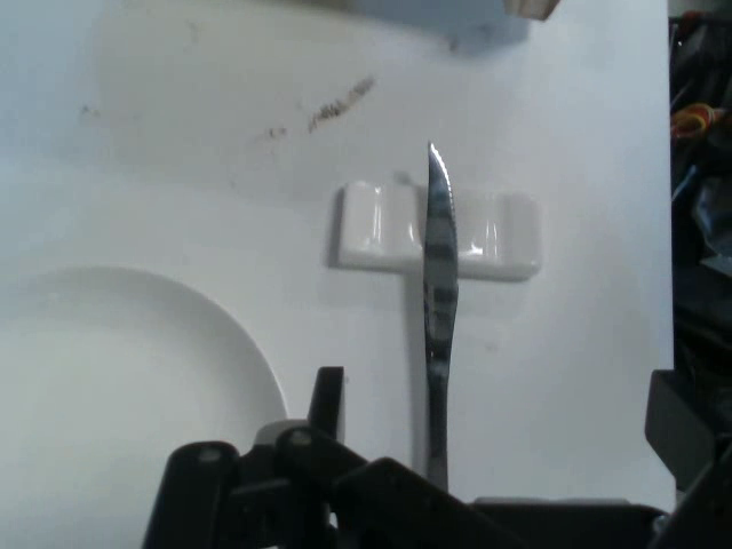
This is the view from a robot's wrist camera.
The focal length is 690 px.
Q: The surface at column 517, row 182 from the surface at column 380, row 452, distance?
A: 15.6 centimeters
Q: The surface at column 189, row 269 from the surface at column 309, row 21, distance?
A: 14.9 centimeters
Q: The surface at column 436, row 166 from the surface at column 299, row 331, distance?
A: 10.5 centimeters
Q: For this image, determine the depth of the surface at column 309, row 21.
A: 37.4 centimeters
Q: Find the depth of the surface at column 380, row 452.
A: 32.8 centimeters
Q: How far does the surface at column 299, row 331 lie from the point of view of this shot?
A: 33.6 centimeters
Q: Checking: how far is the surface at column 177, row 275 from my camera right now?
A: 33.6 centimeters
